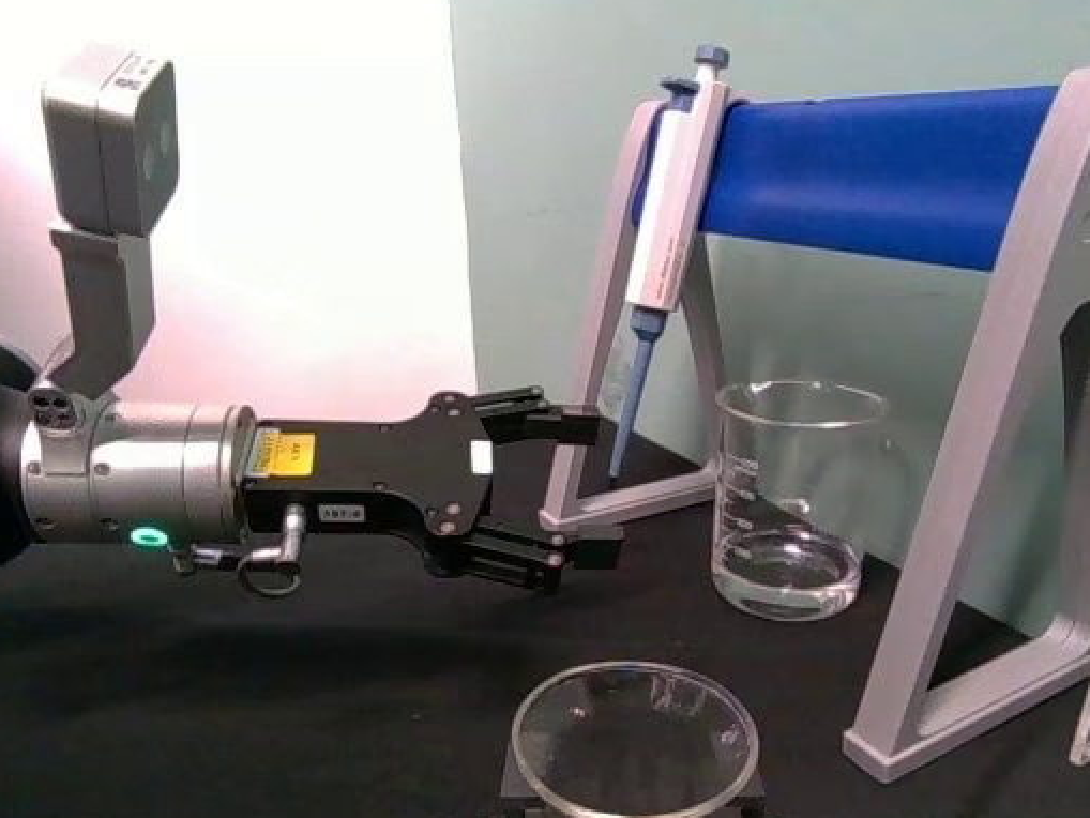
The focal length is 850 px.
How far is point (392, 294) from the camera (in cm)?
104.2
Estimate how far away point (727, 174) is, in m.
0.451
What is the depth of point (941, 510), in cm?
33.2
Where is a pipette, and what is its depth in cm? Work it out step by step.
Position in the image: (688, 127)
Edge pixels: (632, 259), (684, 269)
Apparent size = sqrt((684 - 632)**2 + (269 - 259)**2) = 53 px
Real size ~ 3.0 cm
Depth = focal length * real size / apparent size = 850 * 3.0 / 53 = 48.1 cm
